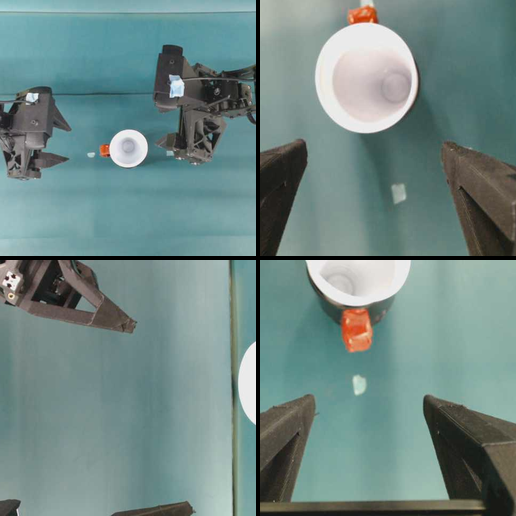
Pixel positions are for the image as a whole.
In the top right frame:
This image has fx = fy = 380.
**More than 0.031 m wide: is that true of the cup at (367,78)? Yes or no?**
yes

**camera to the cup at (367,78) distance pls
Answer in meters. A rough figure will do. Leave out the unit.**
0.33

